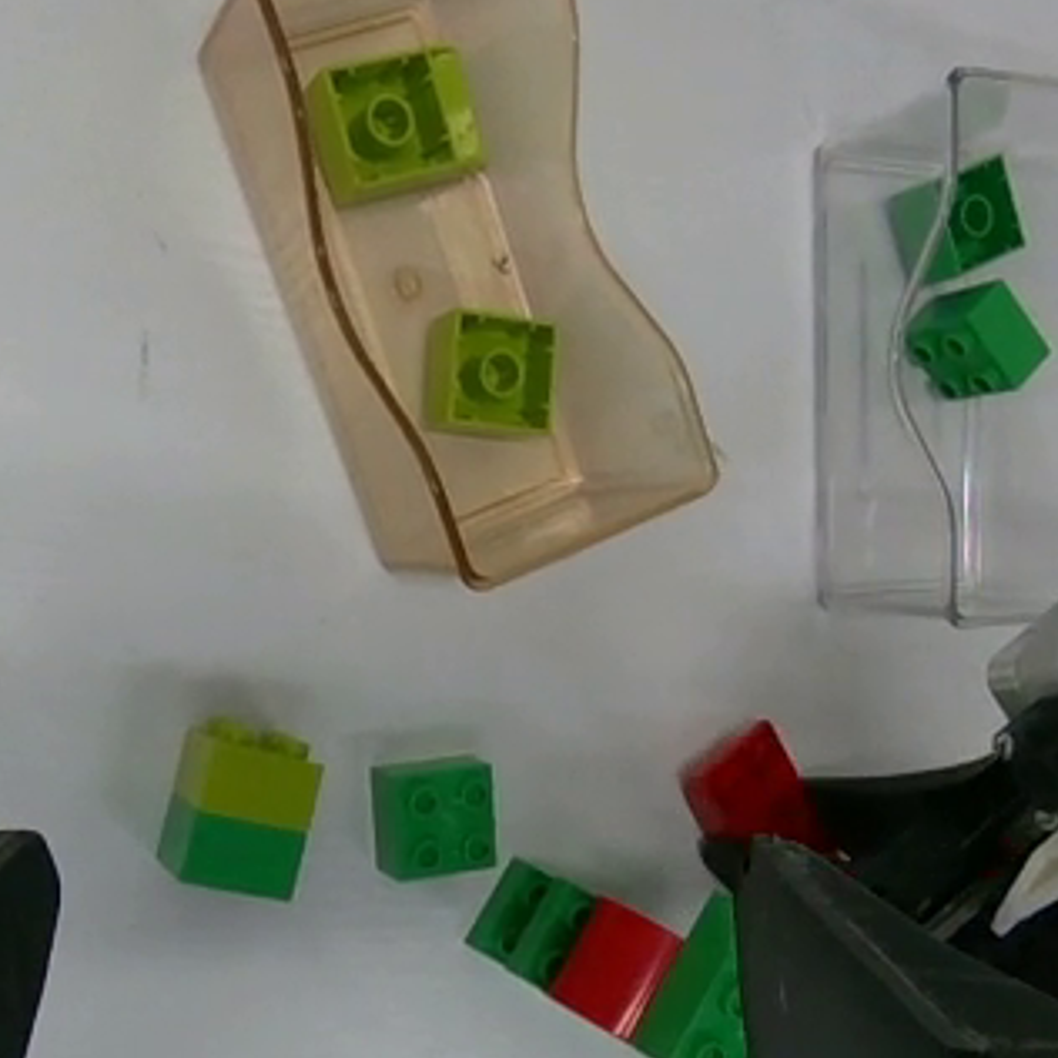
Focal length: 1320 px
Question: Suppose a gust pushed the green lego near x=396, y=125 rightward in the camera's view. Would that bring it nearer to the green brick near x=975, y=339 side to side?
Answer: Yes

Question: A vertical partition drawn in the image halfway between the green lego near x=396, y=125 and the green brick near x=975, y=339 splits the picture in two. Which part holds the green brick near x=975, y=339: right or left?
Answer: Right

